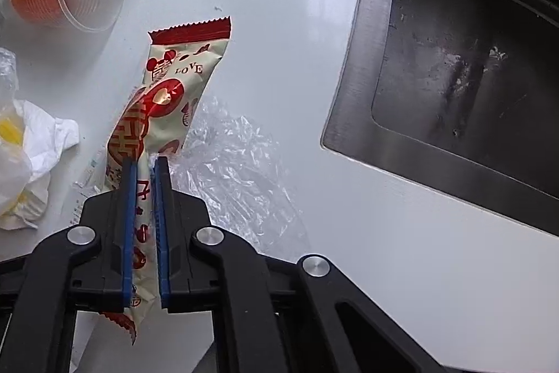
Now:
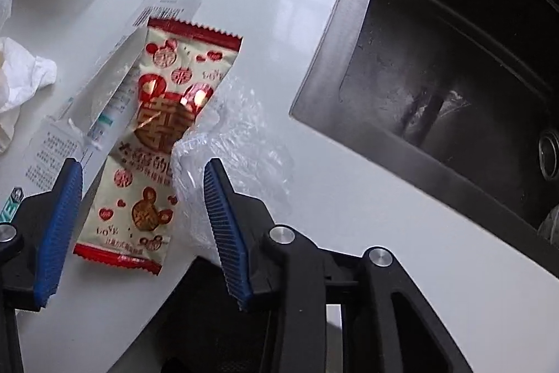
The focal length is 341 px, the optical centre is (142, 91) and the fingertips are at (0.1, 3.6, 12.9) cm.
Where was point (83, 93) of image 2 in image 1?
[104, 155]
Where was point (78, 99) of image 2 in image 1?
[100, 162]
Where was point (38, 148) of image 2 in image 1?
[70, 216]
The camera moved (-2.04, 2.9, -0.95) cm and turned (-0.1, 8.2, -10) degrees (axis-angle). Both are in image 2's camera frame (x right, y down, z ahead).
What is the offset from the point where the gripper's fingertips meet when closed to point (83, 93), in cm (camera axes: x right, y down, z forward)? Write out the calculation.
Same point in image 1: (104, 155)
Lens distortion: small
Without the rotation = (104, 155) rotated by (0.1, -8.2, 10) degrees = (43, 144)
Disparity in y = 144 - 93 = 51 px
Pixels from centre = 144 - 91 = 53 px
Depth = (focal length * move down - pixels from centre * move ahead) / disparity = (341 * 2.9 - 53 * (-0.95)) / 51 = (988.9 - (-50.35)) / 51 = 1039.25 / 51 = 20.4 cm
Right of the camera = (x - centre x) * depth / focal length = (83 - 142) * 20.4 / 341 = -3.5 cm
Down from the camera = (y - centre y) * depth / focal length = (93 - 91) * 20.4 / 341 = 0.1 cm
From the fingertips = (right, down, depth) - fingertips = (-3.5, 0.1, 20.4) - (0.1, 3.6, 12.9) = (-3.6, -3.5, 7.5) cm
Between the fingers? no
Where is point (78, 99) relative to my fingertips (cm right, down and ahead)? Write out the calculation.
Same point in image 1: (100, 162)
Lens distortion: small
Without the rotation = (100, 162) rotated by (0.1, -8.2, 10) degrees = (37, 151)
Disparity in y = 151 - 99 = 52 px
Pixels from centre = 151 - 91 = 60 px
Depth = (focal length * move down - pixels from centre * move ahead) / disparity = (341 * 2.9 - 60 * (-0.95)) / 52 = (988.9 - (-57)) / 52 = 1045.9 / 52 = 20.1 cm
Right of the camera = (x - centre x) * depth / focal length = (78 - 142) * 20.1 / 341 = -3.8 cm
Down from the camera = (y - centre y) * depth / focal length = (99 - 91) * 20.1 / 341 = 0.5 cm
From the fingertips = (right, down, depth) - fingertips = (-3.8, 0.5, 20.1) - (0.1, 3.6, 12.9) = (-3.9, -3.1, 7.2) cm
Between the fingers? no
